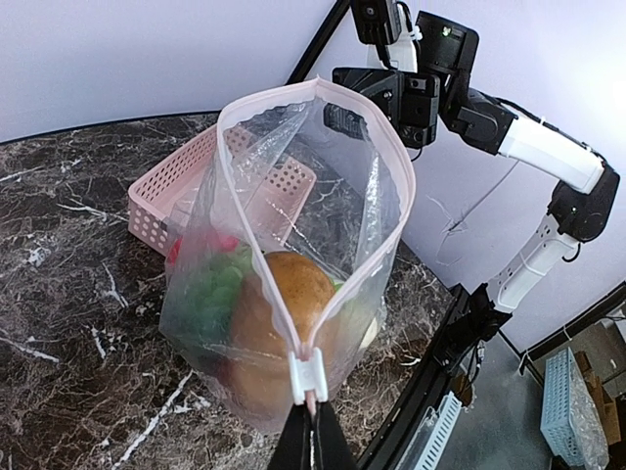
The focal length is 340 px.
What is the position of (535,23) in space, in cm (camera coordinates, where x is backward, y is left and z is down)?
(-51.8, -51.4, -47.2)

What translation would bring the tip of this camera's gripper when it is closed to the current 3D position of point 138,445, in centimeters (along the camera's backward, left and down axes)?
(-17.9, 17.4, 16.1)

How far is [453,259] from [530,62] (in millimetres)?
529

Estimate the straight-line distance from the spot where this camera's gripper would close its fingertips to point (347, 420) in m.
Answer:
0.38

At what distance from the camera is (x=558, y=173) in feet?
1.14

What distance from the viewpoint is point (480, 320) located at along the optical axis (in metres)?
0.55

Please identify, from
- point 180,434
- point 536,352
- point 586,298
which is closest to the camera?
point 180,434

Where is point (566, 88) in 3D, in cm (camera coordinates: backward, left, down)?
(-52.8, -57.4, -32.3)

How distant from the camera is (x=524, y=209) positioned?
0.67 metres

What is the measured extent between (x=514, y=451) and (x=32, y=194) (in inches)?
39.03

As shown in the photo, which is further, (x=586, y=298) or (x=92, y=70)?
(x=586, y=298)

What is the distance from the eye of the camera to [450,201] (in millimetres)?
777

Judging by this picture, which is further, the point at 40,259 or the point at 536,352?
the point at 536,352

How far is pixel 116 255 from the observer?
15.83 inches

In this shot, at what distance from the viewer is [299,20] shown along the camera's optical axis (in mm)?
733

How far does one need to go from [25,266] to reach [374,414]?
516 millimetres

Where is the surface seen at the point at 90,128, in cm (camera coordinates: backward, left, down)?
(-51.4, 39.7, -19.9)

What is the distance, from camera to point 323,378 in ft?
0.29

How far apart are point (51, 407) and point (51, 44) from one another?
0.51m

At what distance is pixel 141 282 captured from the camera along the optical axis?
398 millimetres

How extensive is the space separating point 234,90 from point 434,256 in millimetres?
671

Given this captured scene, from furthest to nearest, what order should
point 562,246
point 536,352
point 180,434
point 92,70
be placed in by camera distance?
point 536,352 > point 92,70 > point 562,246 > point 180,434

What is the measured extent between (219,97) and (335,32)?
1.226 ft

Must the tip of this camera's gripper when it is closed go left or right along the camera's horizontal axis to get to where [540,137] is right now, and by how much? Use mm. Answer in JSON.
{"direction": "right", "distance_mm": 285}

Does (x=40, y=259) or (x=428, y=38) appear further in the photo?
(x=40, y=259)

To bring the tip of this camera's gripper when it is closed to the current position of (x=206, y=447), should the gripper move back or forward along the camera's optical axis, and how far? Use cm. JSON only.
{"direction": "forward", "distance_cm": 21.5}

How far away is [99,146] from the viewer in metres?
0.50
